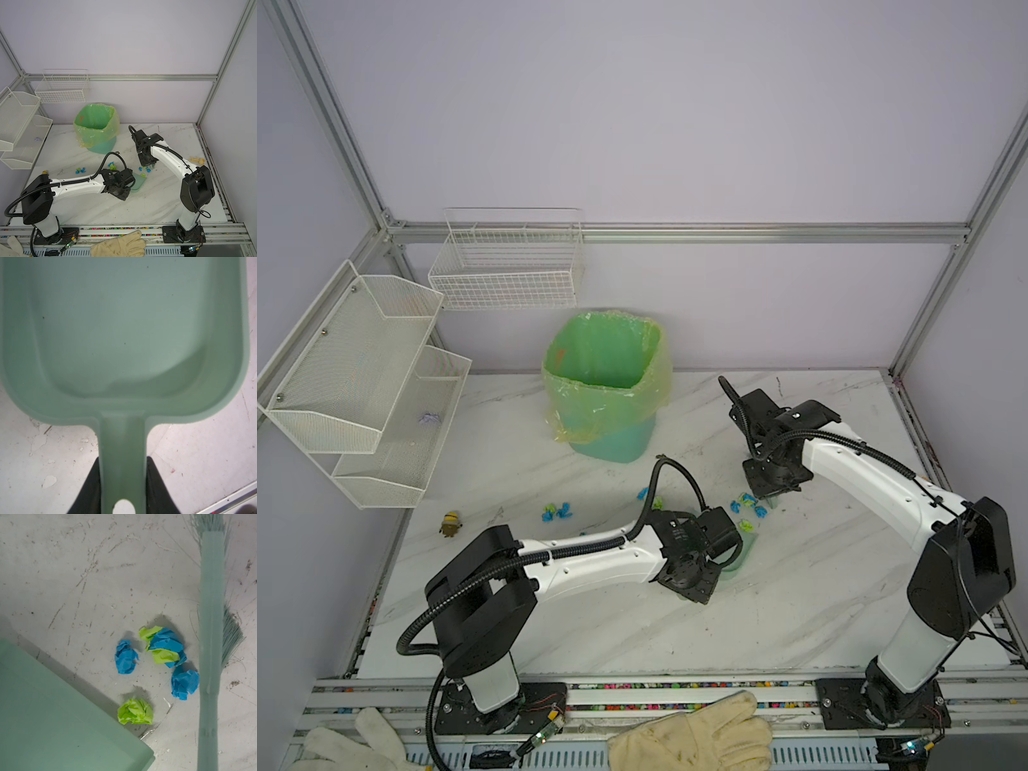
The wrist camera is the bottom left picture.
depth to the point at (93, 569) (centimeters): 20.8
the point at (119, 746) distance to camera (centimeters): 21.5
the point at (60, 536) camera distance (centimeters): 20.8
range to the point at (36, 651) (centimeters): 22.0
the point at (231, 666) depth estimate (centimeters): 20.3
